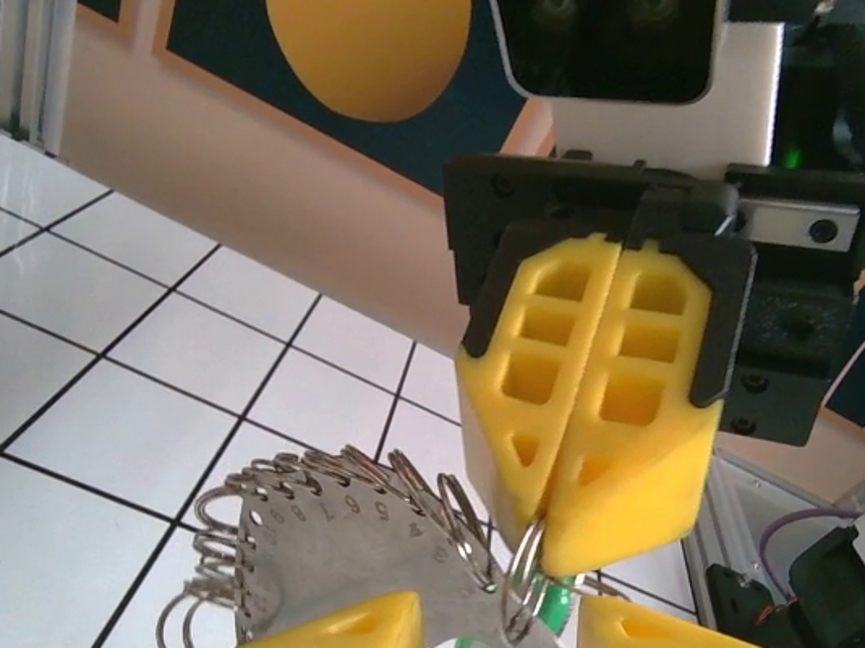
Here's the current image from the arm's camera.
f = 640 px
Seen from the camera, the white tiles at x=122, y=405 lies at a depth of 40.9 cm.
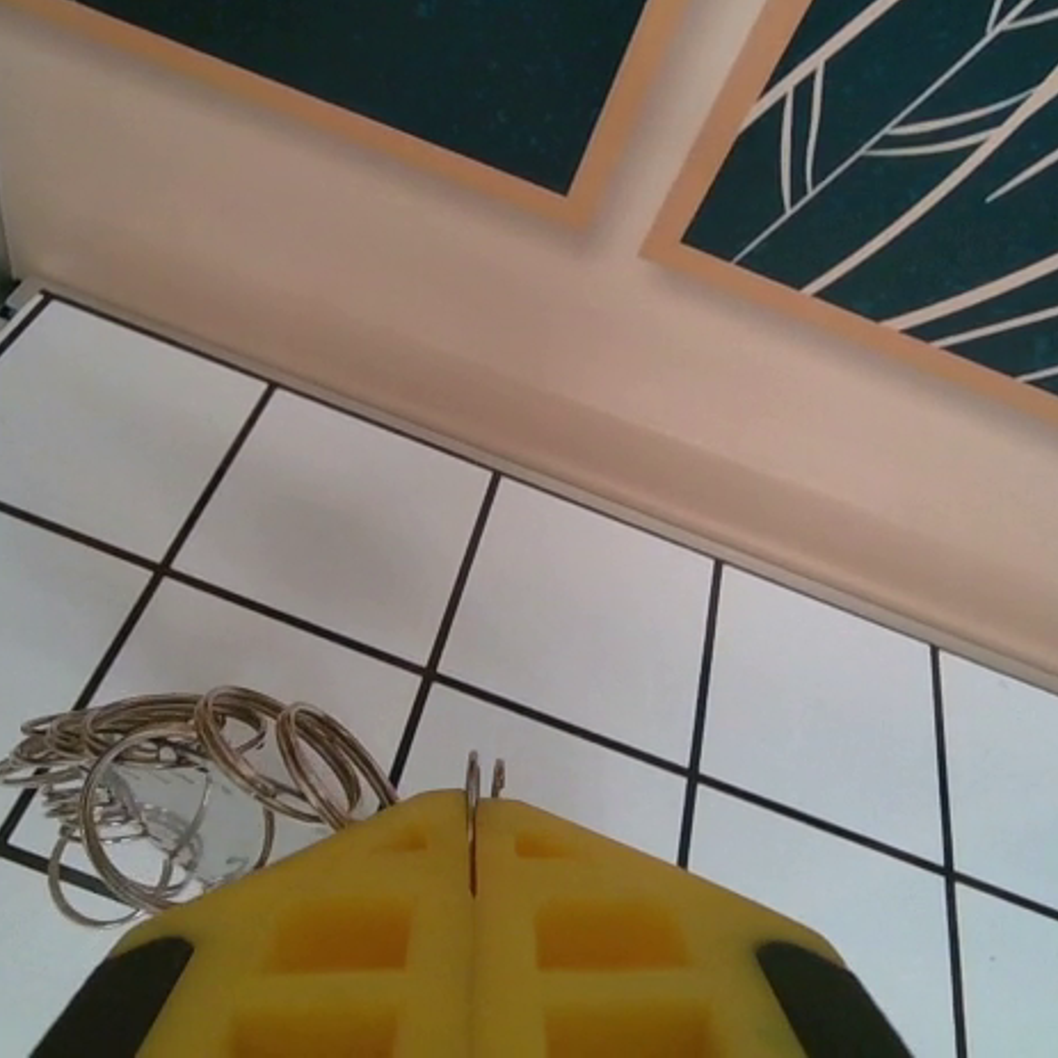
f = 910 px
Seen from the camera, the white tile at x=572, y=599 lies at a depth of 34.9 cm.
